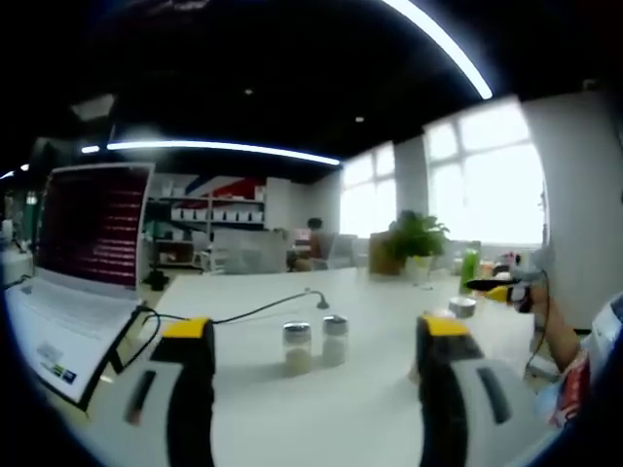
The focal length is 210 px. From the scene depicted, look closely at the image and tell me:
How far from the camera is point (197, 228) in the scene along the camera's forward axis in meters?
4.36

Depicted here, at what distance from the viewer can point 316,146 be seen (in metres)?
3.70

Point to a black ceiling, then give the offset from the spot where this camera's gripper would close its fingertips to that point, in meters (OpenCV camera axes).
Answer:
(253,68), offset (-0.724, -1.907, 1.567)

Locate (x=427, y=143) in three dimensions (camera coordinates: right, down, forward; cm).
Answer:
(166.9, -131.8, 253.6)

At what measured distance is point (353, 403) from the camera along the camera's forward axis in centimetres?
20.5

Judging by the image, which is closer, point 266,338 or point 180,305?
point 266,338

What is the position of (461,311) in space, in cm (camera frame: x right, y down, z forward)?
(25.2, 14.1, 26.7)

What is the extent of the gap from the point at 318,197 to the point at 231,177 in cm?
244.8

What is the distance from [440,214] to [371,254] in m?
1.83

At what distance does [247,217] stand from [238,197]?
1.890 ft

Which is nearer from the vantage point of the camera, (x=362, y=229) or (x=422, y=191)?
(x=422, y=191)

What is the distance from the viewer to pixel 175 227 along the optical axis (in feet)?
13.55

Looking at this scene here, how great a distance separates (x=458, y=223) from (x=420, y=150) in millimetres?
1266

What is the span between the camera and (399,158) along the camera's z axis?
9.966ft

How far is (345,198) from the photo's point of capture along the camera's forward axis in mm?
4478

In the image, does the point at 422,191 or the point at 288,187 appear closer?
the point at 422,191

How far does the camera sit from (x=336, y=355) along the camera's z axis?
1.029ft

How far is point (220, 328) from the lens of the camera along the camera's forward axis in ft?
1.37
